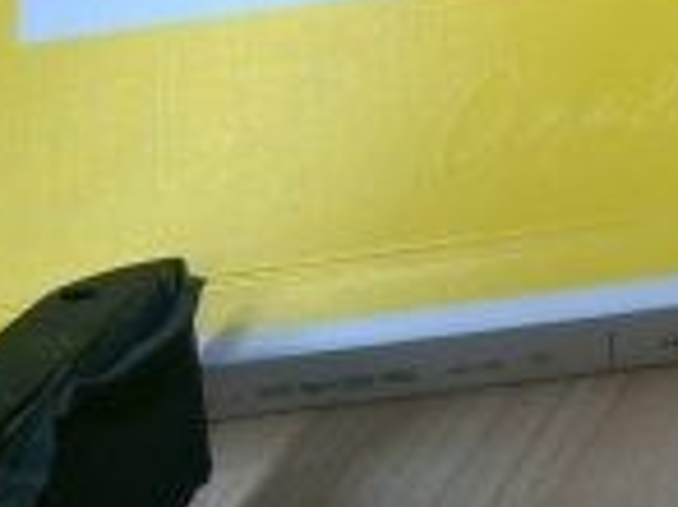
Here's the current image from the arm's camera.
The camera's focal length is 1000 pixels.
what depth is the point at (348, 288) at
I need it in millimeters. Roughly 101 millimeters
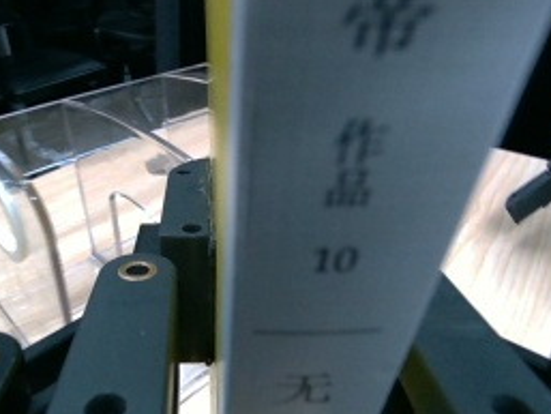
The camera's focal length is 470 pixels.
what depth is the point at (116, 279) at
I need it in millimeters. Roughly 72 millimeters
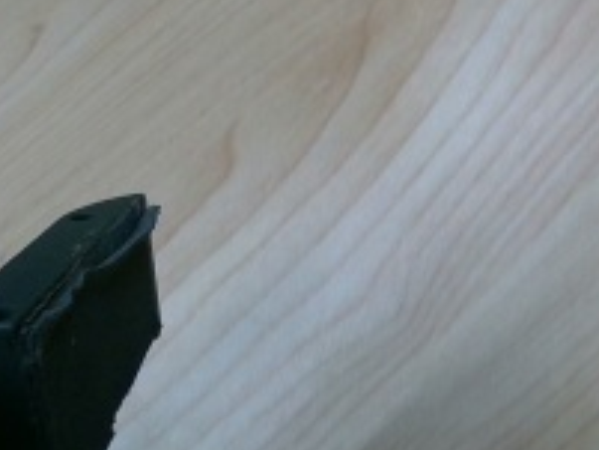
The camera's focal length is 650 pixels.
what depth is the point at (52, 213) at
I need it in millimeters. Roughly 188 millimeters
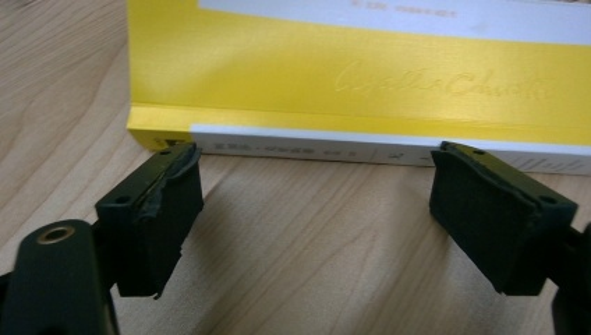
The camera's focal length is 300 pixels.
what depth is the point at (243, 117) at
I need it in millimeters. Roughly 98 millimeters
